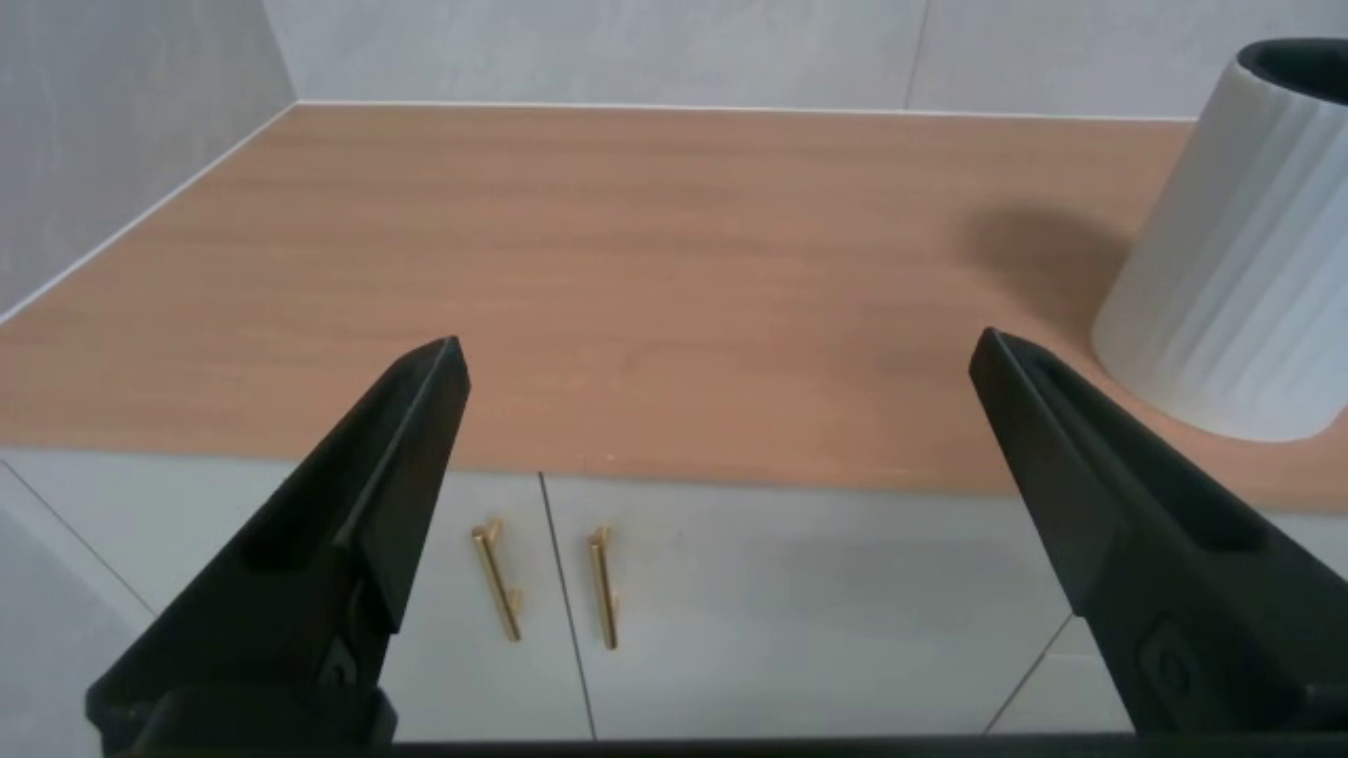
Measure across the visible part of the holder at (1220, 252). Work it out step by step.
Actual size ≈ 21.1 cm
Opposite edges: (1220, 76), (1220, 434)
Size in pixels = 434 - 76 = 358 px
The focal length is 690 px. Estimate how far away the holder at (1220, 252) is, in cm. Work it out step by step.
Depth = focal length * actual size / size in pixels = 690 * 21.1 / 358 = 40.7 cm
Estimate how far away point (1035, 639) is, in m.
0.560
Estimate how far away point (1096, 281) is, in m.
0.568
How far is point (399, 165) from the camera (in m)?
0.742
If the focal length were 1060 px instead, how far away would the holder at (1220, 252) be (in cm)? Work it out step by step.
Depth = focal length * actual size / size in pixels = 1060 * 21.1 / 358 = 62.5 cm
